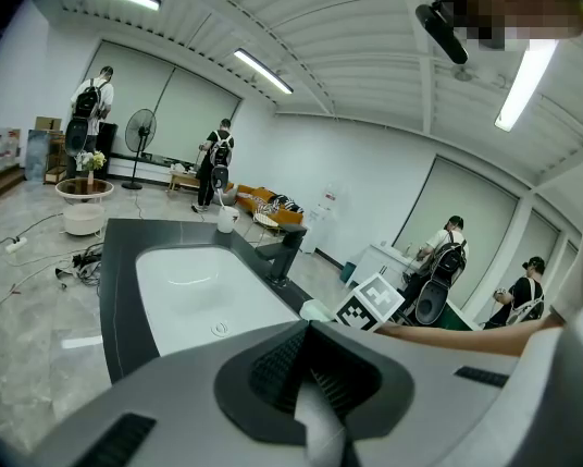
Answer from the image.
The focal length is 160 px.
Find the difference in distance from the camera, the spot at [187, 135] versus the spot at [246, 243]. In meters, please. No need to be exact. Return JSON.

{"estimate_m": 2.6}

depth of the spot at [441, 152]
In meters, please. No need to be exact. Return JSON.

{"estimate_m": 1.9}

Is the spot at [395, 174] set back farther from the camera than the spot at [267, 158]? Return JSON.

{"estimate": false}

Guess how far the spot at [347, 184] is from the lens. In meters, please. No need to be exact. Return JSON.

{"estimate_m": 2.9}

